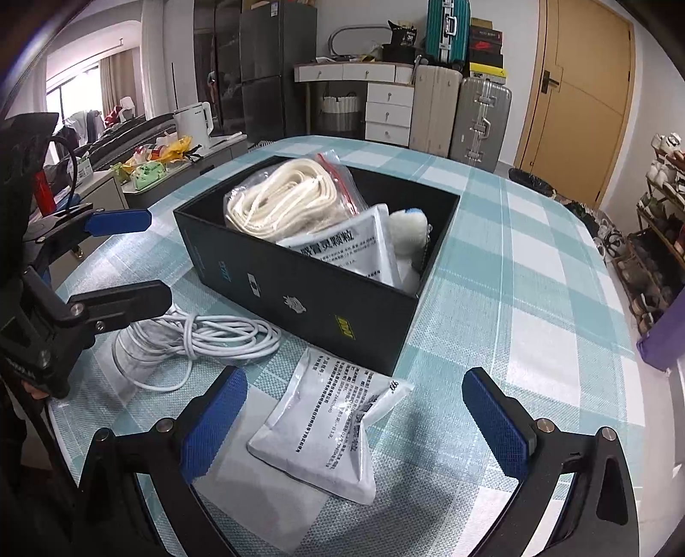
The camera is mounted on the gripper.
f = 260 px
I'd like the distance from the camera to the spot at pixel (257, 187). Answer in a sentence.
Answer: The spot at pixel (257, 187) lies at roughly 164 millimetres from the camera.
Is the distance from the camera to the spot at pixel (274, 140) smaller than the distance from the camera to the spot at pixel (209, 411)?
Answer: No
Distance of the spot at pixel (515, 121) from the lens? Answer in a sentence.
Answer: The spot at pixel (515, 121) appears at a camera distance of 1440 millimetres.
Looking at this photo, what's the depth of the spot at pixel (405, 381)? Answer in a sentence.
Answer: The spot at pixel (405, 381) has a depth from the camera of 139 millimetres.
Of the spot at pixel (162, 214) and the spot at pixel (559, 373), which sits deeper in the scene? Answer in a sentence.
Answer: Of the two, the spot at pixel (162, 214) and the spot at pixel (559, 373), the farther is the spot at pixel (162, 214).
